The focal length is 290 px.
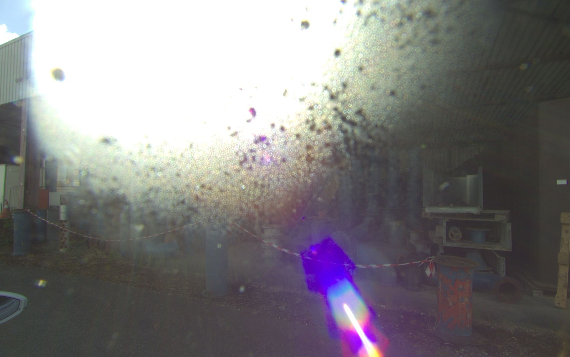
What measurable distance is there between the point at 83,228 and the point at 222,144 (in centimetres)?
1246

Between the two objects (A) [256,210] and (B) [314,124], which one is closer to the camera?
(A) [256,210]

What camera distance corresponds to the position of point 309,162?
19757 mm

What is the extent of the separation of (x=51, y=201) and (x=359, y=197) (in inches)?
385

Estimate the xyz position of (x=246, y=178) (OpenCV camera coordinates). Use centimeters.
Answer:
(-253, -36, 1907)

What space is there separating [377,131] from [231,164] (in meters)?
11.9

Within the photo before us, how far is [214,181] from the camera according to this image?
16659 millimetres

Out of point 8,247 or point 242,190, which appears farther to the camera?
point 242,190

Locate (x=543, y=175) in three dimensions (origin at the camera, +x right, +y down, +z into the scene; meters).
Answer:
(3.72, -0.12, 4.20)

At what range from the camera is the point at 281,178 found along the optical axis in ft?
67.7

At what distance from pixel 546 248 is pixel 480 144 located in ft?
44.4

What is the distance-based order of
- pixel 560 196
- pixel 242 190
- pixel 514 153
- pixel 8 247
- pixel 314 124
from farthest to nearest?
pixel 242 190, pixel 314 124, pixel 8 247, pixel 514 153, pixel 560 196

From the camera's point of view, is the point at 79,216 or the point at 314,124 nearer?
the point at 79,216

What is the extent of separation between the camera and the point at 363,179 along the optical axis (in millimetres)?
7727

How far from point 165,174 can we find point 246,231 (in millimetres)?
2550

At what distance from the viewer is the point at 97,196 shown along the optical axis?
8583 millimetres

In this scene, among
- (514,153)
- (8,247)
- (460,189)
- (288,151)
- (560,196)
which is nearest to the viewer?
(560,196)

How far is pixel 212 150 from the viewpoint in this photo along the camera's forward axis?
21219 mm

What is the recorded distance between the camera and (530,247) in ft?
16.5

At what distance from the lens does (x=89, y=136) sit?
1926 cm

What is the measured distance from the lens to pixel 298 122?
14.0 meters

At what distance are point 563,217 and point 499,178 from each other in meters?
3.37

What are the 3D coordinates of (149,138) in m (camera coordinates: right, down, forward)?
(-8.57, -2.75, 18.37)
